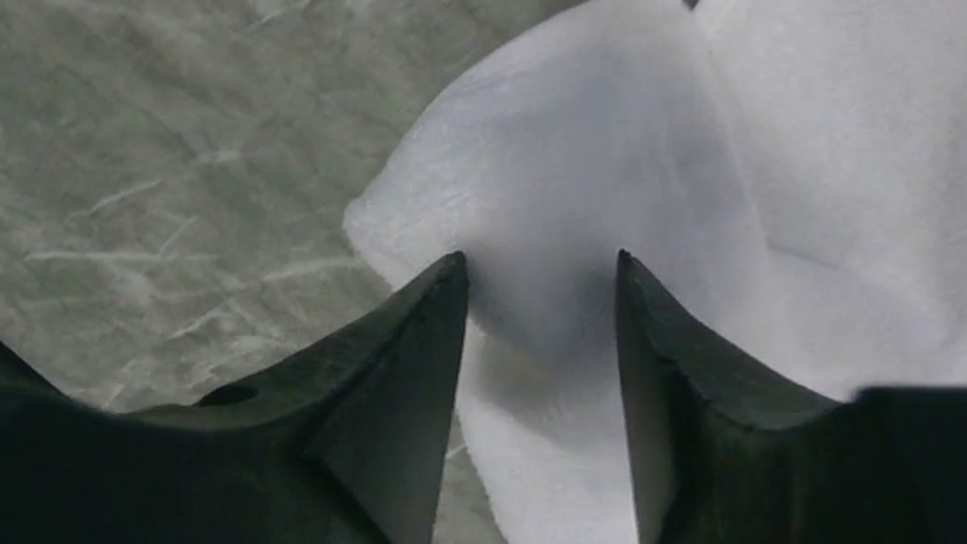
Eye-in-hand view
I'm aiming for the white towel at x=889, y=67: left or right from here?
right
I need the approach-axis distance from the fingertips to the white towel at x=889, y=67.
0.046 m
